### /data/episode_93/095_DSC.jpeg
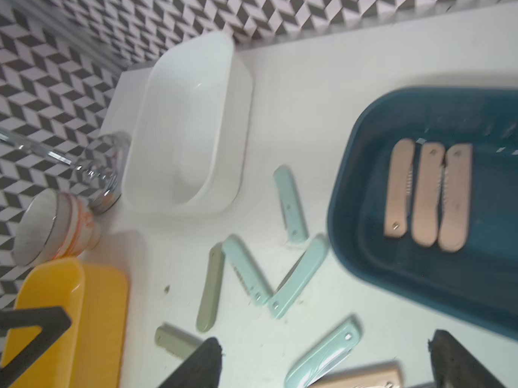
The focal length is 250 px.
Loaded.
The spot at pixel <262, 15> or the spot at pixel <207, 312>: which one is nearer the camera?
The spot at pixel <207, 312>.
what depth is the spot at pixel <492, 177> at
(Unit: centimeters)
20.4cm.
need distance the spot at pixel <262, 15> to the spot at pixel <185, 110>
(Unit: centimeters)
18.7cm.
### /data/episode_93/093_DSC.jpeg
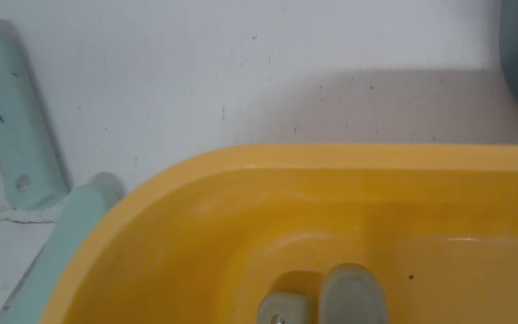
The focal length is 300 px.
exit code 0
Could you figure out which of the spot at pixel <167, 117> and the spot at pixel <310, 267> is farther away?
The spot at pixel <167, 117>.
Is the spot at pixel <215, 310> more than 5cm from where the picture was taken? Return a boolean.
True
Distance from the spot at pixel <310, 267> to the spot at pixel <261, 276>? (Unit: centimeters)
2.1cm.
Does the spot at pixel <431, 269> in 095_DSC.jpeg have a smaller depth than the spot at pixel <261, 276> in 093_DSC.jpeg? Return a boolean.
False
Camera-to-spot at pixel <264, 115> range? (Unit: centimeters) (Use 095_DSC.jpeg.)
37.3cm.
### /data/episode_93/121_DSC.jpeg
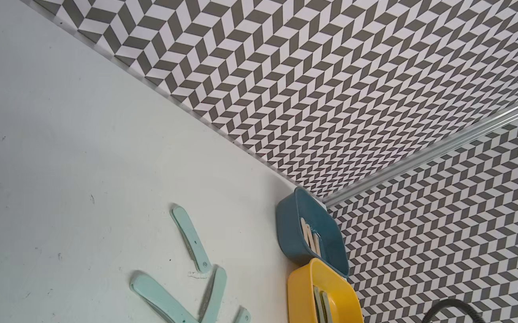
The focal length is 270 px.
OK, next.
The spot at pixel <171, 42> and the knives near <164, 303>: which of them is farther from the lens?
The spot at pixel <171, 42>.
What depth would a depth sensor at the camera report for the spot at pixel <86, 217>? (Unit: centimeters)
28.5cm.
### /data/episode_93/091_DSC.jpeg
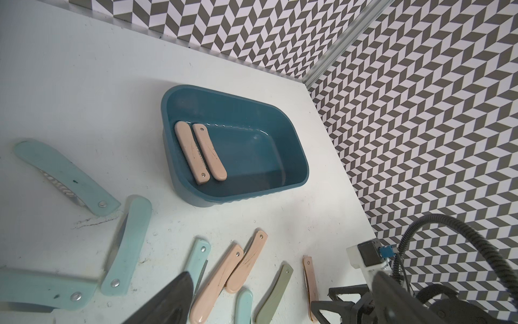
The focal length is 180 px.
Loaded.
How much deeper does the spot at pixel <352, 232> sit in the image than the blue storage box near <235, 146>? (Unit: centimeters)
15.7cm.
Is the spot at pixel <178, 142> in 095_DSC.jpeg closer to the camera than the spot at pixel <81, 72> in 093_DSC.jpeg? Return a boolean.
False
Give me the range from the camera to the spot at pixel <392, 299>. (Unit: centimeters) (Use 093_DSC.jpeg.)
10.7cm.
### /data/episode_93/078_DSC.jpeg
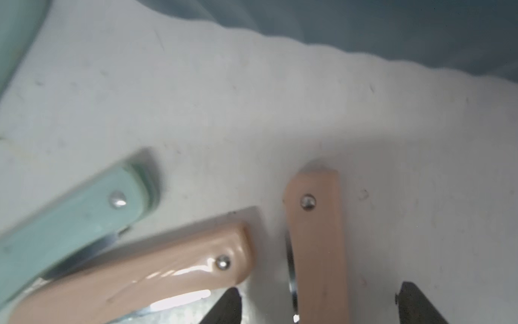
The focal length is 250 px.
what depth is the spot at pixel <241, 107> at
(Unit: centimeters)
10.5cm.
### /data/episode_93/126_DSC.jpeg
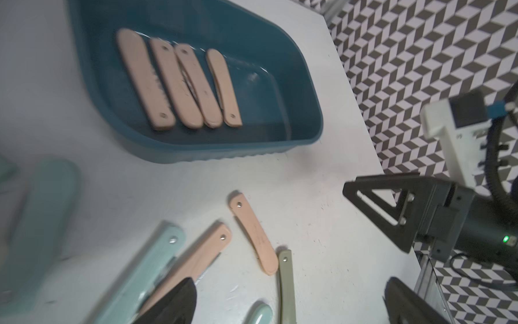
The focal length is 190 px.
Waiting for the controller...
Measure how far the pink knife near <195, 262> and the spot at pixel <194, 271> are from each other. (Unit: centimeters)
0.8cm.
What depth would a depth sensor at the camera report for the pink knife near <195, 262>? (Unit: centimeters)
19.2cm.
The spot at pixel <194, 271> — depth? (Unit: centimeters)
18.9cm.
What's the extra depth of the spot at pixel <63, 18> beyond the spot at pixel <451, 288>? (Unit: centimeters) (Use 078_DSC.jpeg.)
2.9cm.
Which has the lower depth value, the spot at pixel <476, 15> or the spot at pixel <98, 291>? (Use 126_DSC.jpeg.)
The spot at pixel <98, 291>.
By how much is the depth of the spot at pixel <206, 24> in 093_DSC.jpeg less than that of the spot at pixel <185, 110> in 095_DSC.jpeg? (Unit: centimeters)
29.6cm.
